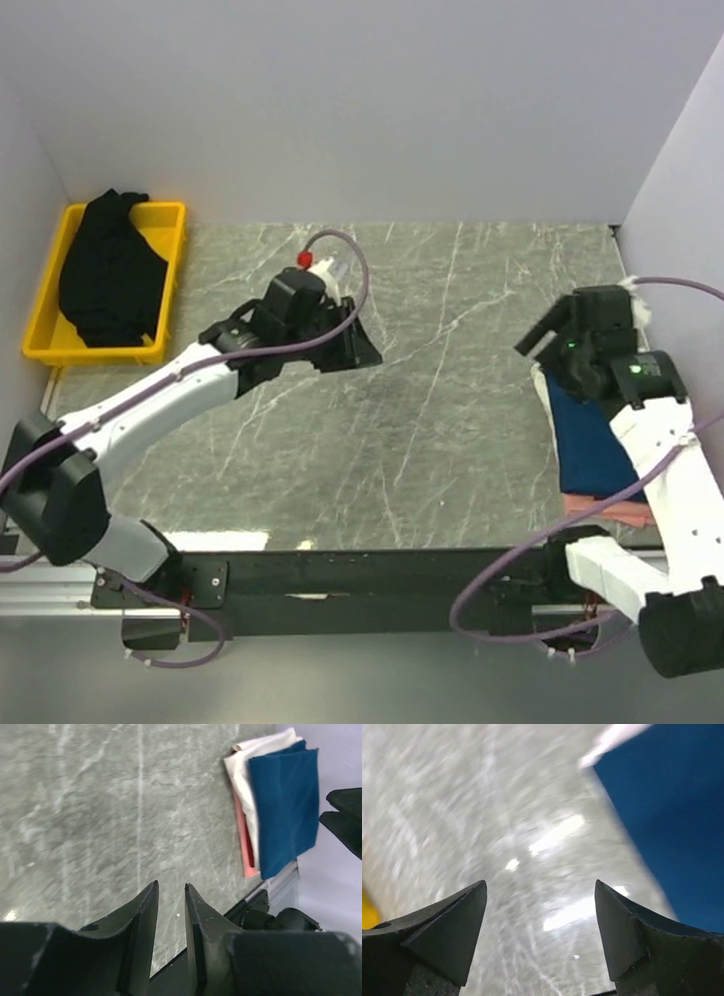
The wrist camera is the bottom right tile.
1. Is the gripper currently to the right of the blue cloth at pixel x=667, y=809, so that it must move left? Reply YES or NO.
NO
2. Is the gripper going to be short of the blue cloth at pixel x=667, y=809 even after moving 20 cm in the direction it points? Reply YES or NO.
NO
